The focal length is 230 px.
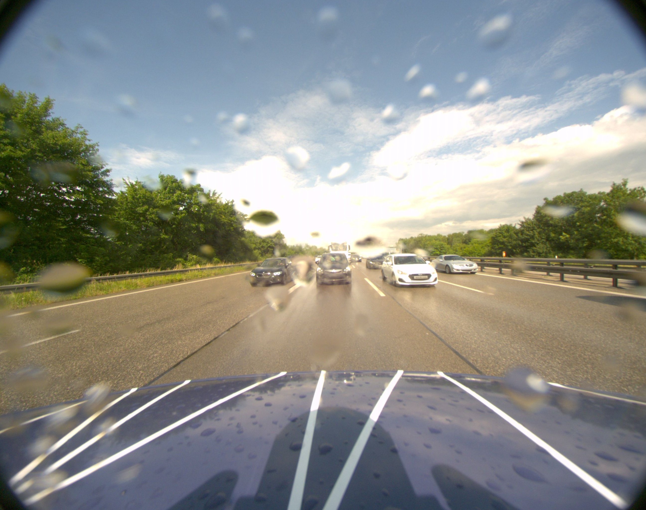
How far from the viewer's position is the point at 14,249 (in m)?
11.3

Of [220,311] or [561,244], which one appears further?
[561,244]

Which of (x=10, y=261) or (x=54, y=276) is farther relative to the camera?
(x=54, y=276)

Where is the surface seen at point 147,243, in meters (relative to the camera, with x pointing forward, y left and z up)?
(19.15, 14.95, 1.19)

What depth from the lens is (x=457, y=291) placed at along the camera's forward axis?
9.19 meters

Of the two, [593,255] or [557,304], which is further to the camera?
[593,255]

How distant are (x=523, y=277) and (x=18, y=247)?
2705 cm

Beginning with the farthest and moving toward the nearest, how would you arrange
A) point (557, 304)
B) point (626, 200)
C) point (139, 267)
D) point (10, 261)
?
1. point (626, 200)
2. point (139, 267)
3. point (10, 261)
4. point (557, 304)

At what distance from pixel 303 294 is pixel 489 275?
11.9m

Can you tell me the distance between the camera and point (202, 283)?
1474 cm

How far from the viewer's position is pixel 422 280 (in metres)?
9.74

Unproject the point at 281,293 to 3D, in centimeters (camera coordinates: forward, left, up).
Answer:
(983, 185, -156)

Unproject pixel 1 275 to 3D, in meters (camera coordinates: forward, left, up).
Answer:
(10.59, 15.05, -0.83)

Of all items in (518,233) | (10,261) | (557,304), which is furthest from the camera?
(518,233)

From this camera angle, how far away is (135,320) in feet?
20.3

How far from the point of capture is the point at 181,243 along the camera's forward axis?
22.1 meters

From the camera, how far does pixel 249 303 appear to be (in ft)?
26.1

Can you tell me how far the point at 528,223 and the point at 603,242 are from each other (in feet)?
40.4

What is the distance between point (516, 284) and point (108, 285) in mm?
19657

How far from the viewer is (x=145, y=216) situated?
1813cm

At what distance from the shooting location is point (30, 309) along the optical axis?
793 cm

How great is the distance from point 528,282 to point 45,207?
27.2 meters

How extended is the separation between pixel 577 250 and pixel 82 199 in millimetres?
55896
